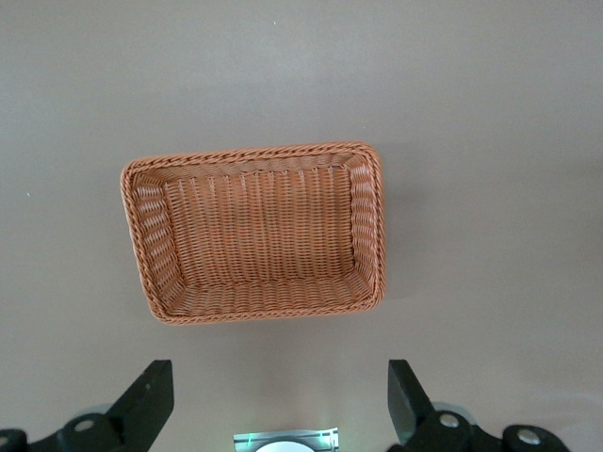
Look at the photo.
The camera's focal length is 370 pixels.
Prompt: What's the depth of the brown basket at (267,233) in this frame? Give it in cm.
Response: 55.4

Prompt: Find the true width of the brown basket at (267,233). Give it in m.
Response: 0.239

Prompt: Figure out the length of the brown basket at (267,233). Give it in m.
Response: 0.338

